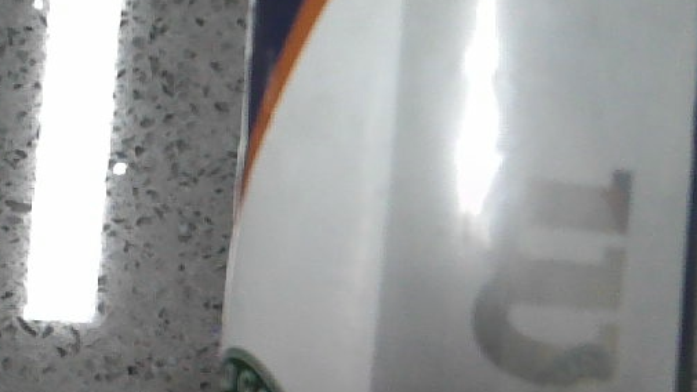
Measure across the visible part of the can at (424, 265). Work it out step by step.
Actual span ≈ 6.0 cm
Edge pixels: (229, 252), (690, 285)
Span in pixels = √((690 - 229)² + (285 - 252)²) = 462 px
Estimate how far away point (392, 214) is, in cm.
7.8
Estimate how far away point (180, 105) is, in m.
0.145
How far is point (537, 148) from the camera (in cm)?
8.0
